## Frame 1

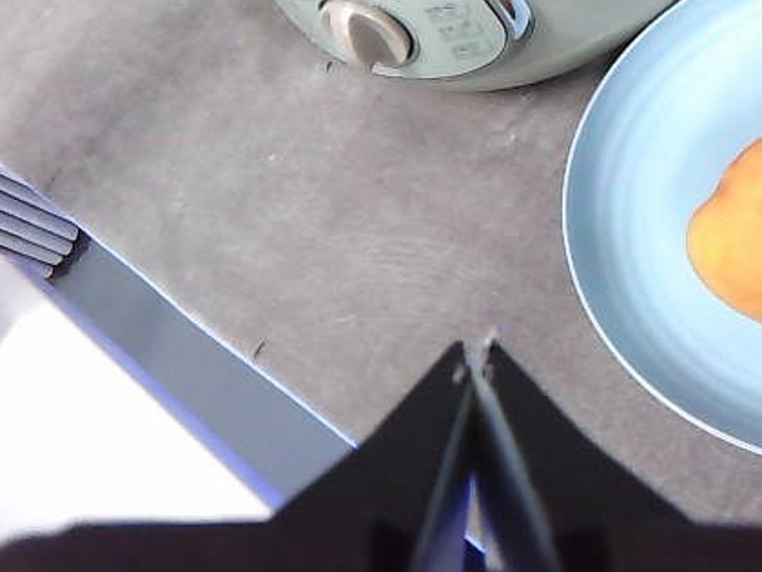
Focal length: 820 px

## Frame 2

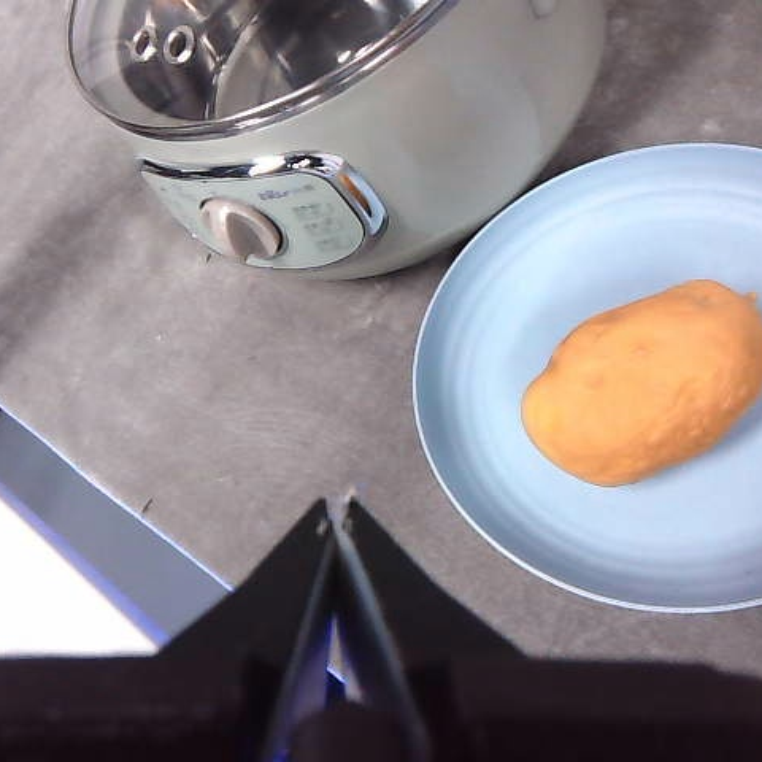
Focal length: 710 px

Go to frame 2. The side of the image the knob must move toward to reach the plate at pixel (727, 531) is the right.
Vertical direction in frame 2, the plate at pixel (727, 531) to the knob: up.
